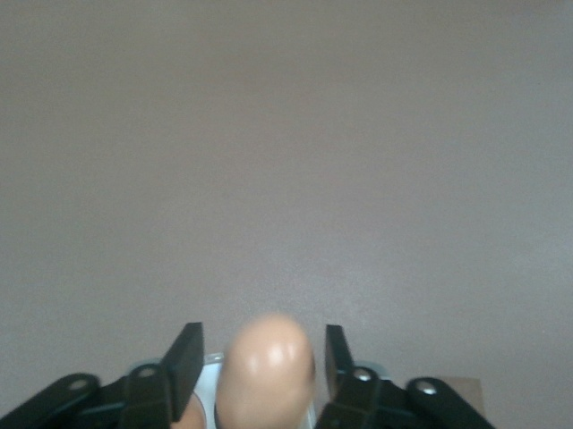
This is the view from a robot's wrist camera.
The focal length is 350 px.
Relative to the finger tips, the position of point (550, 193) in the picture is higher.
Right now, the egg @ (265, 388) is 3.0 centimetres from the gripper tips.
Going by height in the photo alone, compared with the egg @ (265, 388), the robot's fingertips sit higher.
